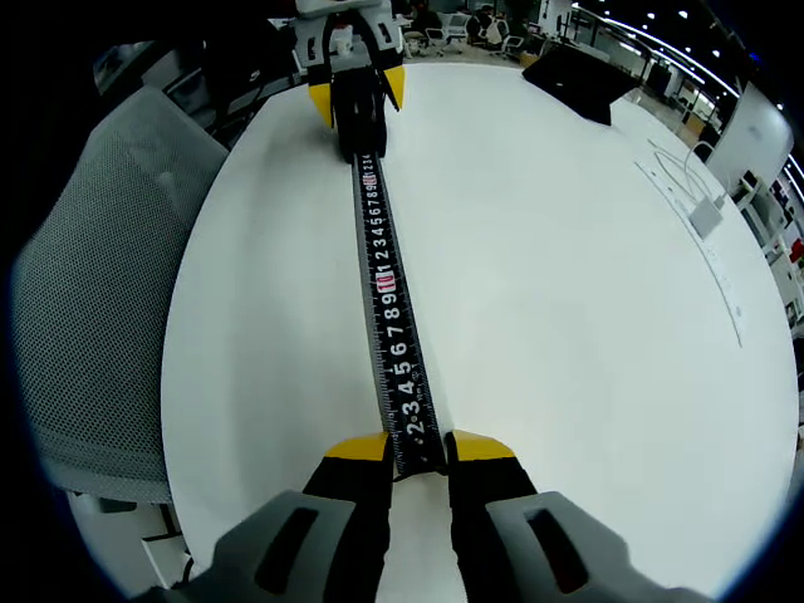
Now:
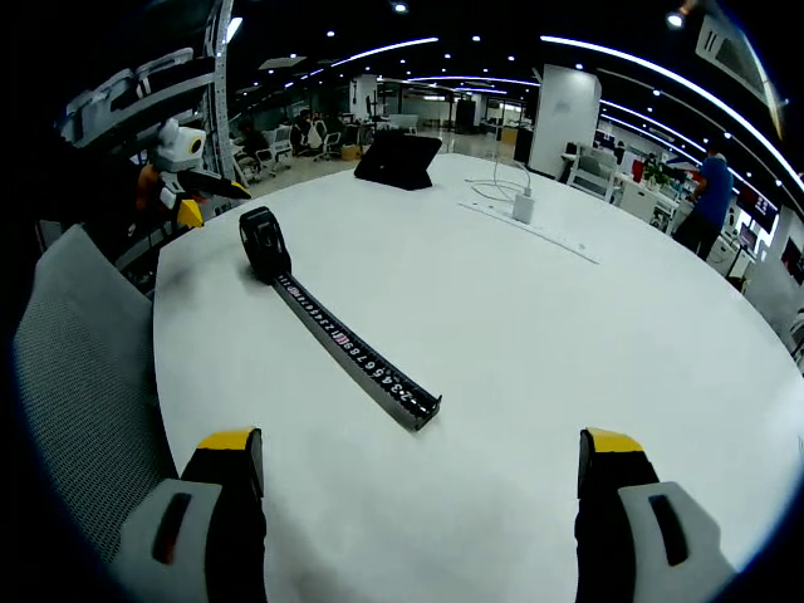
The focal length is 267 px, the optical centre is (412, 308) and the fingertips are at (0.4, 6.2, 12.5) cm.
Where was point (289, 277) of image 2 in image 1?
[376, 159]
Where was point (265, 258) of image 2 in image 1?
[351, 128]
